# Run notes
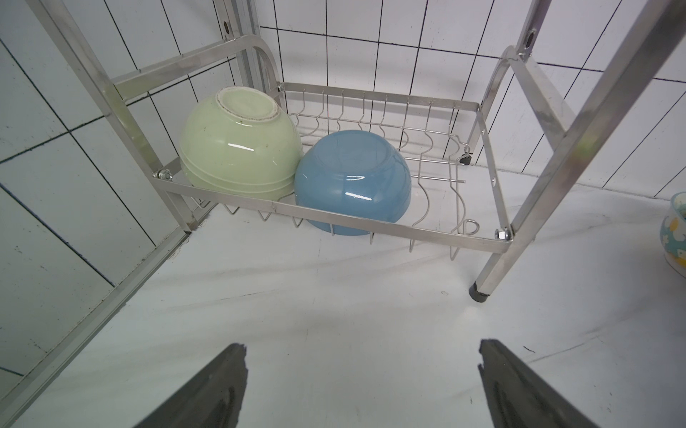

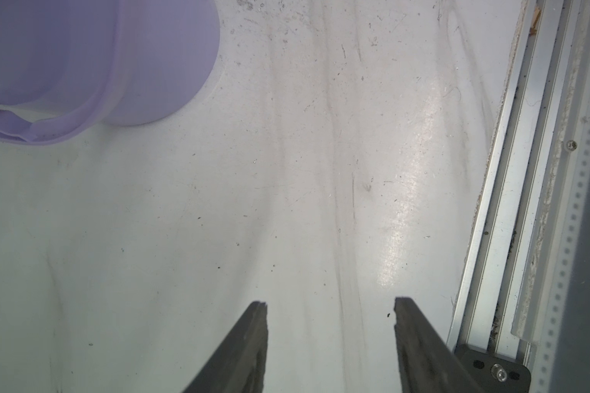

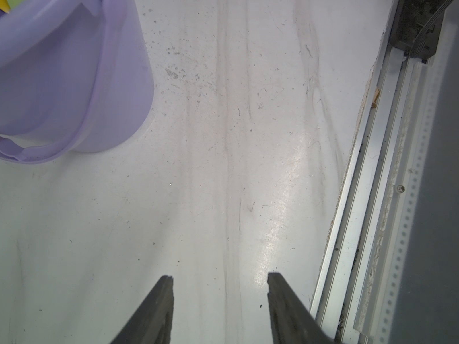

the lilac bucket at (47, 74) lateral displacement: Left: 9.1 cm.
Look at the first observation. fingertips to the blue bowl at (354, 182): Right: 0.3 cm / up: 2.6 cm / forward: 11.1 cm.
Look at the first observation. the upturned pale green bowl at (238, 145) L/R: Left.
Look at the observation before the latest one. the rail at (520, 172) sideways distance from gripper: Right: 20.6 cm.
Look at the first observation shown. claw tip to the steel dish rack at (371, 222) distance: 9.3 cm.
